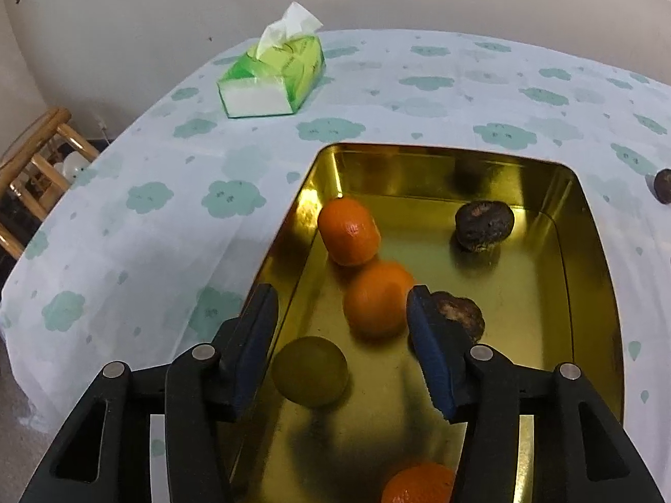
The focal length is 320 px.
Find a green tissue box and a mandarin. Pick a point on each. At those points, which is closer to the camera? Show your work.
Green tissue box: pixel (275, 85), depth ≈ 32.2 cm
Mandarin: pixel (349, 230), depth ≈ 17.6 cm
Depths: 17.6 < 32.2
Closer: mandarin
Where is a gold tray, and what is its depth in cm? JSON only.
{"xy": [300, 467], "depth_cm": 11.9}
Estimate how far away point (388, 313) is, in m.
0.151
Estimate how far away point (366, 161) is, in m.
0.212
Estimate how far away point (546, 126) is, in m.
0.280
